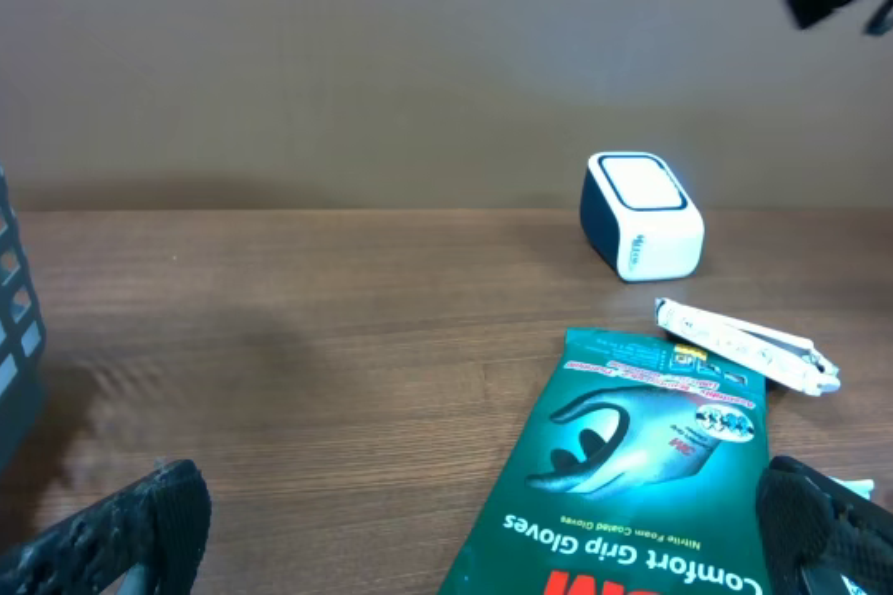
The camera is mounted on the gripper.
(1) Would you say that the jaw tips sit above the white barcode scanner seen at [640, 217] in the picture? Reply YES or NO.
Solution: NO.
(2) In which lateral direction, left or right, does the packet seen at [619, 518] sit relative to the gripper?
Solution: Right.
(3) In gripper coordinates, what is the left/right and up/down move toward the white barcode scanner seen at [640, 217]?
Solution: Right: 13.6 centimetres, then down: 7.3 centimetres.
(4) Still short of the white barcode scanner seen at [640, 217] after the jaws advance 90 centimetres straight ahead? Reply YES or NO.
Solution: NO.
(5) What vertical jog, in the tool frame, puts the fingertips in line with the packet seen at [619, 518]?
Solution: Down: 13.4 centimetres.
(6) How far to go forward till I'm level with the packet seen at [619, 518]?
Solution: 11.3 centimetres.
